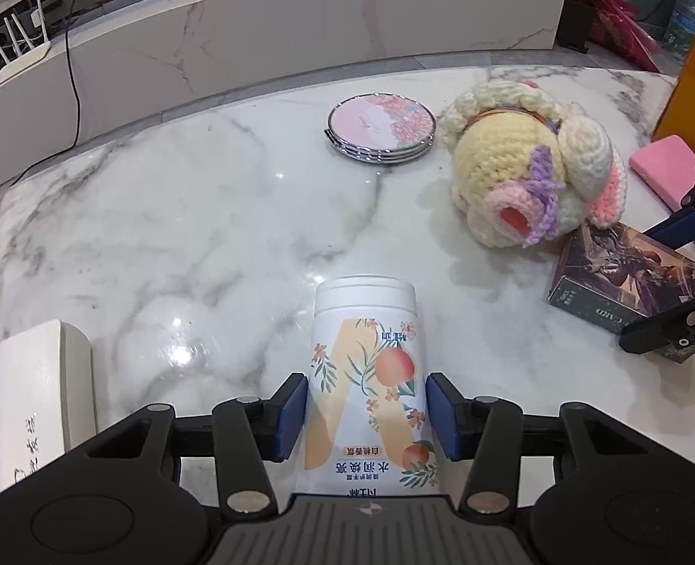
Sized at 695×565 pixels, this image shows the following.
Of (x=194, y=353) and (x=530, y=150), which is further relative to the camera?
(x=194, y=353)

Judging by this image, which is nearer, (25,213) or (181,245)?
(181,245)

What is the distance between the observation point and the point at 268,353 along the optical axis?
18.1cm

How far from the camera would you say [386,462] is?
122 millimetres

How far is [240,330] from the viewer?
0.188 metres

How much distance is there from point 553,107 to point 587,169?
0.033 meters

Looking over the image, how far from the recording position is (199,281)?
20.4 cm

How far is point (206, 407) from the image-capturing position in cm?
16.6

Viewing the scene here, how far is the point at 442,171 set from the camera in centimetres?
24.5

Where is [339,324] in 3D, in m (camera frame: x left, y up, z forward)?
(0.003, -0.015, 0.146)

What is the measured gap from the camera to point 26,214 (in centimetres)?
24.7

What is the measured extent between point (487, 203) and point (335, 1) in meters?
1.088

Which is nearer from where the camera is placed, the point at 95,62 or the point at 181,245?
the point at 181,245

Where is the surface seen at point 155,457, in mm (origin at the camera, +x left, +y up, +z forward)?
(39, -35, 70)

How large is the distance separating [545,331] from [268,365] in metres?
0.132

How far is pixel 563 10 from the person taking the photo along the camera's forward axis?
118.2 centimetres

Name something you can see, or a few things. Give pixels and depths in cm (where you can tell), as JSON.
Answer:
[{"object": "round floral compact mirror", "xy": [379, 126]}, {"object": "pink wallet", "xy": [668, 165], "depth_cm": 22.8}, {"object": "white marble table", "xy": [176, 227], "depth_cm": 22.7}]

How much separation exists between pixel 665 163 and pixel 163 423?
0.340 metres
